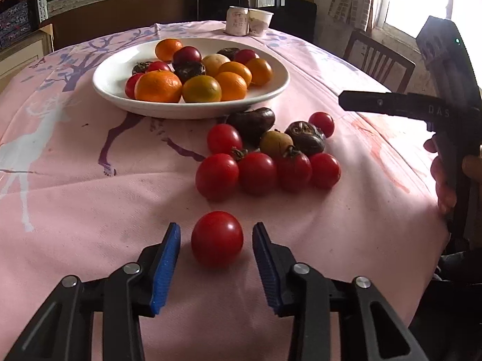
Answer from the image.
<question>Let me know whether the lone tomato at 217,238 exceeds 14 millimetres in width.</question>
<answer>yep</answer>
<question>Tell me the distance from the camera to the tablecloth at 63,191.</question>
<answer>144 millimetres</answer>
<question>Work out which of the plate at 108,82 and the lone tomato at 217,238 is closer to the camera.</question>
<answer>the lone tomato</answer>
